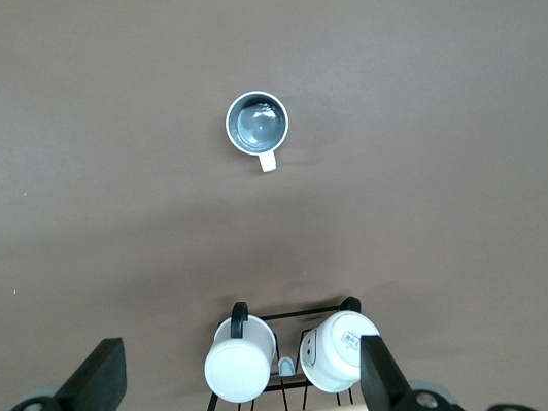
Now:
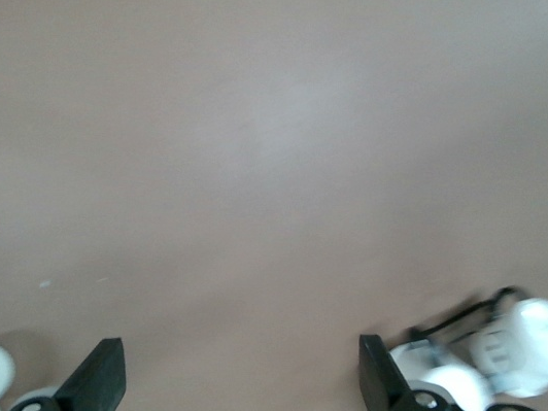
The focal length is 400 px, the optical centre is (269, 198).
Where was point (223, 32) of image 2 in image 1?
[153, 9]
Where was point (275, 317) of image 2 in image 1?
[151, 261]
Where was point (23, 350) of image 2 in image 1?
out of view
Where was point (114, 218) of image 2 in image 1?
[41, 149]
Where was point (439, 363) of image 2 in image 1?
[239, 336]
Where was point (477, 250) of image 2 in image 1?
[349, 258]
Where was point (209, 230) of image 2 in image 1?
[111, 176]
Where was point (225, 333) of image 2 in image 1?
[109, 261]
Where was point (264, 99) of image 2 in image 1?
[177, 75]
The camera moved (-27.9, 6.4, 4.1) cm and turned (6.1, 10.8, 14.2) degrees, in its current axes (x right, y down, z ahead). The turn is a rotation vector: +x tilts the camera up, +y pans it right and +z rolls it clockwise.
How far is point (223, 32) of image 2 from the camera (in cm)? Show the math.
Match in image 1: (153, 9)
Lens distortion: small
With the camera's turn undone = (153, 9) rotated by (-6.1, -10.8, -14.2) degrees = (32, 89)
Disparity in x = 32 - 223 = -191 px
Pixels from centre = 32 - 269 = -237 px
Depth = (focal length × move right - pixels from centre × move ahead) / disparity = (400 × (-27.9) - (-237) × 4.1) / (-191) = (-11160 - (-971.7)) / (-191) = -10188.3 / (-191) = 53.3 cm
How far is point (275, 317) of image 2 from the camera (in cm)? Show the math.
Match in image 1: (151, 261)
Lens distortion: small
With the camera's turn undone = (151, 261) rotated by (-6.1, -10.8, -14.2) degrees = (87, 352)
Disparity in x = 87 - 275 = -188 px
Pixels from centre = 87 - 269 = -182 px
Depth = (focal length × move right - pixels from centre × move ahead) / disparity = (400 × (-27.9) - (-182) × 4.1) / (-188) = (-11160 - (-746.2)) / (-188) = -10413.8 / (-188) = 55.4 cm
